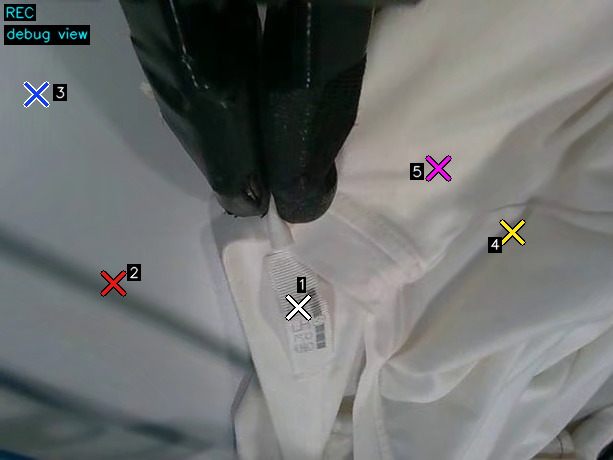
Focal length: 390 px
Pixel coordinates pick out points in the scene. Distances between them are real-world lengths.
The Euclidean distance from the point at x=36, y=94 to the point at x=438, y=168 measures 9.8 centimetres.
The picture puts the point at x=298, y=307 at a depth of 12.0 centimetres.
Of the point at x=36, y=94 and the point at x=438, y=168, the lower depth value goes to the point at x=36, y=94.
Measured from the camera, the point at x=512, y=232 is 12.2 centimetres away.
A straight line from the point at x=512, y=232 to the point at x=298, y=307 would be 7.2 centimetres long.
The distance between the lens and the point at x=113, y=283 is 11.0 centimetres.
